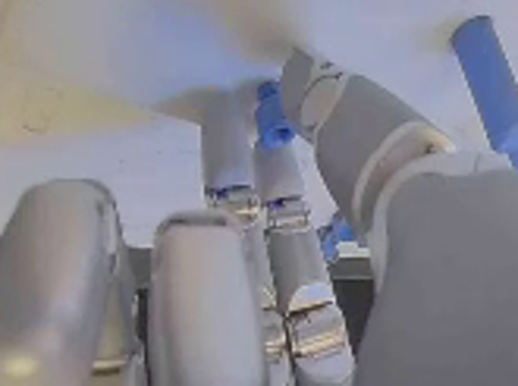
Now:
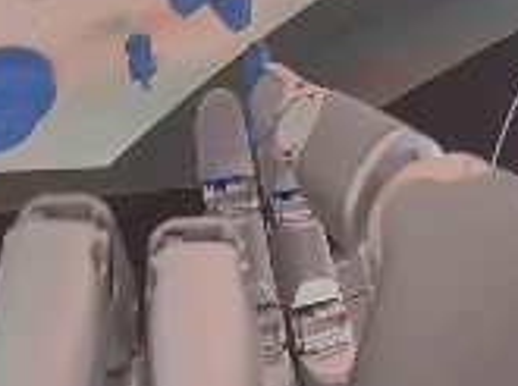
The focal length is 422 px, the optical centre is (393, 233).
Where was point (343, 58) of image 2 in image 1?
out of view
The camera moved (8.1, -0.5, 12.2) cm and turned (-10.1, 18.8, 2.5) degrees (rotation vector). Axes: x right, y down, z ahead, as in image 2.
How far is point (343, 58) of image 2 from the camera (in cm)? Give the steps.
Same point in image 1: out of view, so can't triangulate
Depth by eye ≈ 39.4 cm
